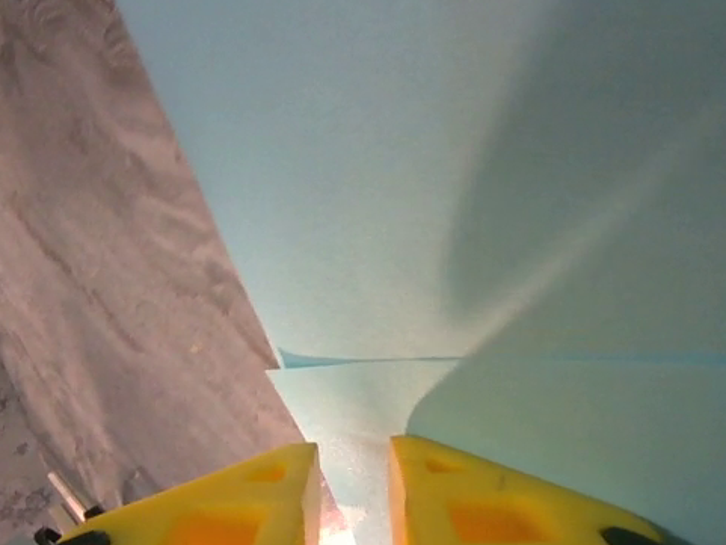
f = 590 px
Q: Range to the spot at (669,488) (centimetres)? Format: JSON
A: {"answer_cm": 6.4}
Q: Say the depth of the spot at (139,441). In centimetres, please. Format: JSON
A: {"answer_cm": 24.2}
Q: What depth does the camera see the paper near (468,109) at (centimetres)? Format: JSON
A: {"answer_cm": 6.3}
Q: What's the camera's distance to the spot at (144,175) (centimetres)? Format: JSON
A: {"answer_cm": 13.3}
